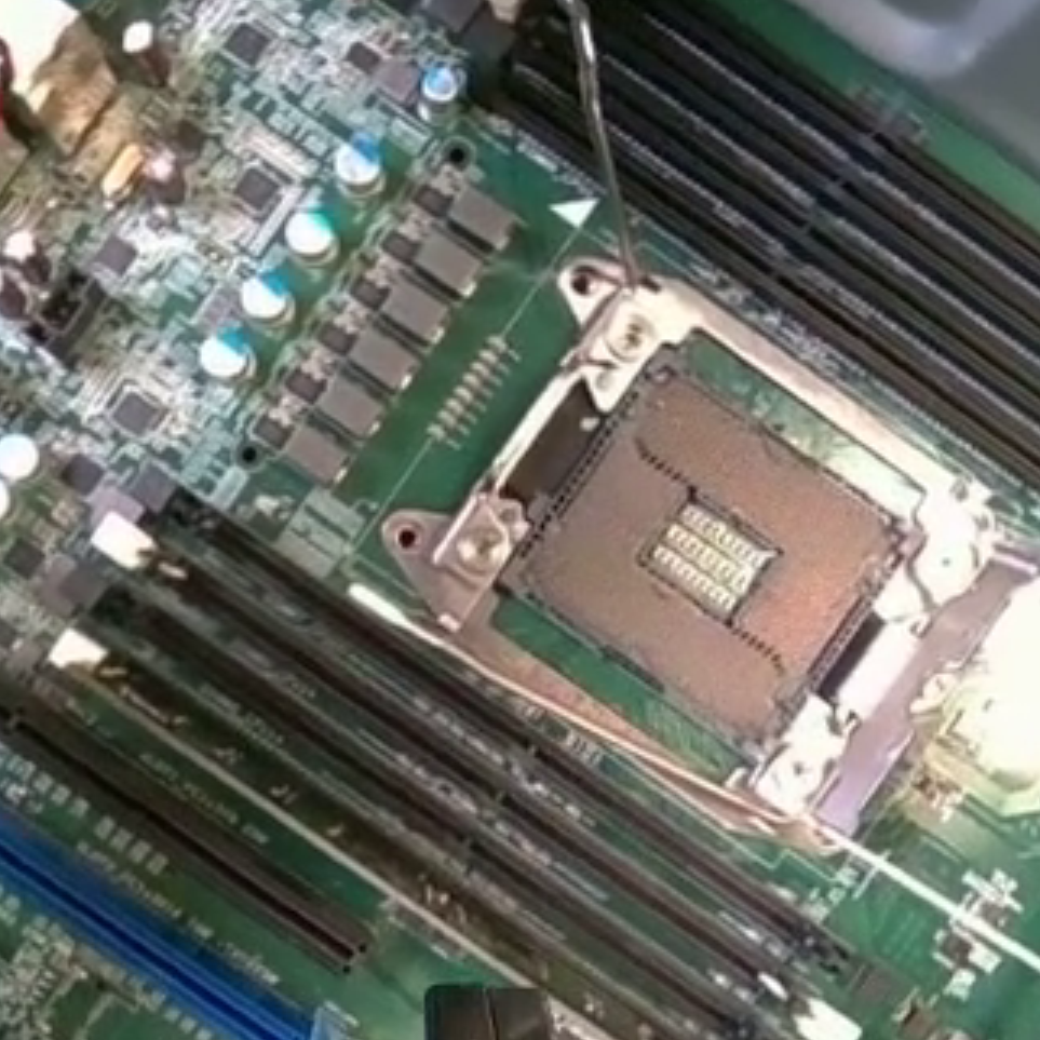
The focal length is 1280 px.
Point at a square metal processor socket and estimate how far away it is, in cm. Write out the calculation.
Position in the image: (701, 555)
Endpoints: (576, 465), (843, 643)
Apparent span = sqrt((843 - 576)**2 + (643 - 465)**2) = 321 px
True span ~ 5.8 cm
Depth = focal length * true span / apparent span = 1280 * 5.8 / 321 = 23.1 cm
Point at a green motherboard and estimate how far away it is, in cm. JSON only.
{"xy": [163, 393], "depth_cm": 23.4}
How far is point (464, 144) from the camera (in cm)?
23.2
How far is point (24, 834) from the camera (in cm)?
23.1
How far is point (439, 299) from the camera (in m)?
0.231
